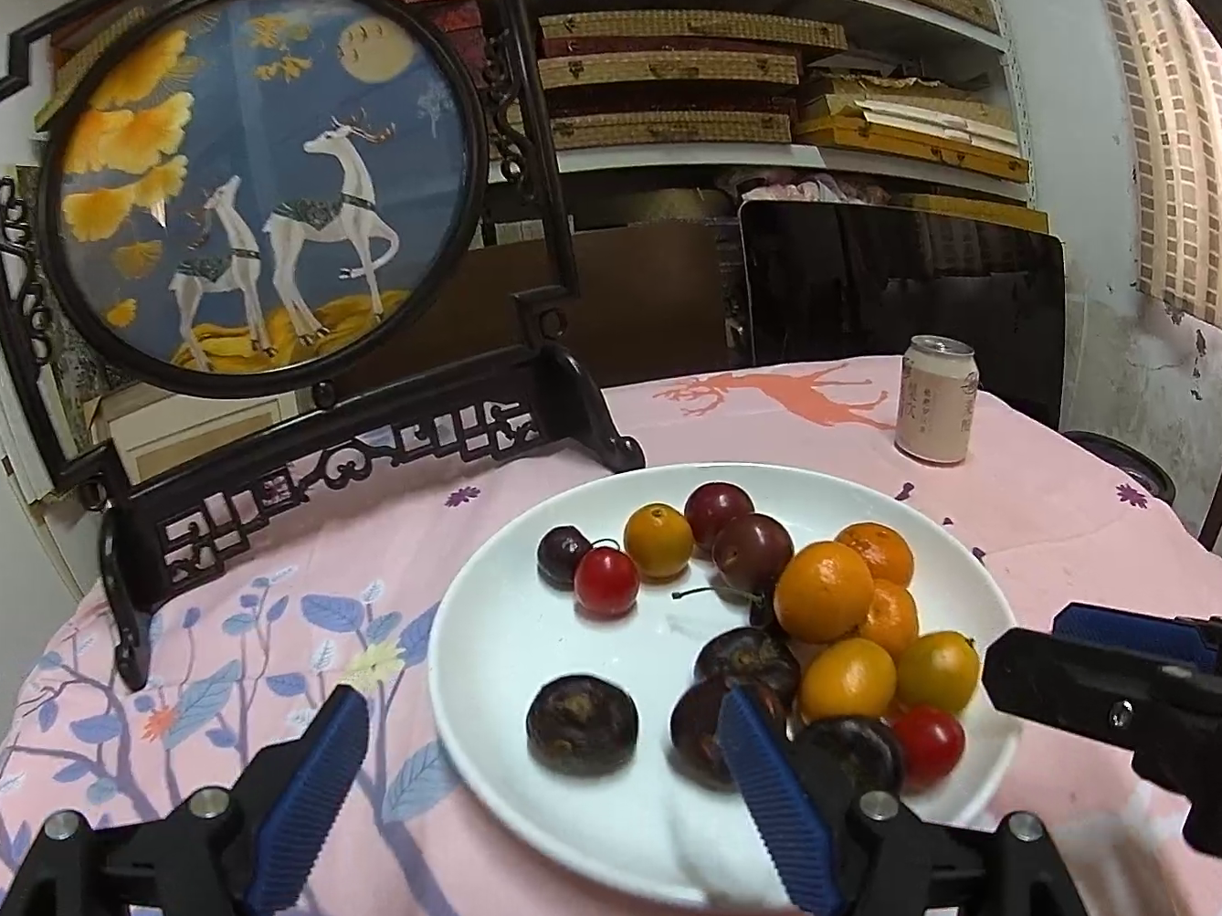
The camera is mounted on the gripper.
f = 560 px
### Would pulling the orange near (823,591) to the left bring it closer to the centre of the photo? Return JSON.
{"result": "yes"}

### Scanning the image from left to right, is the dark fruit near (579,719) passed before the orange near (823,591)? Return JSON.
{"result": "yes"}

